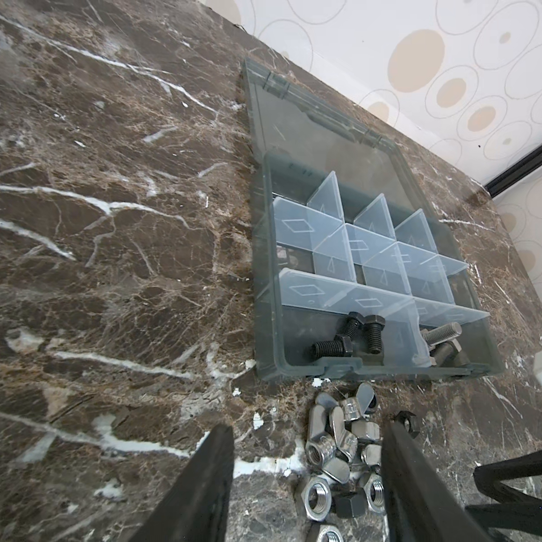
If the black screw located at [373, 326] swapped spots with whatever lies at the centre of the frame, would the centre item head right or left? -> right
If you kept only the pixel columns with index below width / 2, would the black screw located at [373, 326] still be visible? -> no
